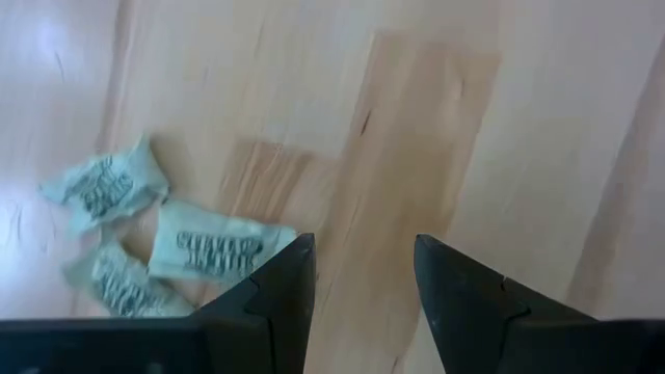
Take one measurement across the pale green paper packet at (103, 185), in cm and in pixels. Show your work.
Actual size ≈ 2.7 cm
Edges: (91, 158), (118, 217)
Apparent size = √((118 - 91)² + (217 - 158)²) = 65 px
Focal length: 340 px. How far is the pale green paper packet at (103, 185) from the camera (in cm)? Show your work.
Distance = focal length × actual size / apparent size = 340 × 2.7 / 65 = 14.1 cm
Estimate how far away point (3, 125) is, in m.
0.146
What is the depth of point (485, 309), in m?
0.064
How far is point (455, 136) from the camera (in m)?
0.118
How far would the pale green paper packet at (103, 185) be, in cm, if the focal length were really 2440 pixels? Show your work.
Distance = focal length × actual size / apparent size = 2440 × 2.7 / 65 = 101.4 cm
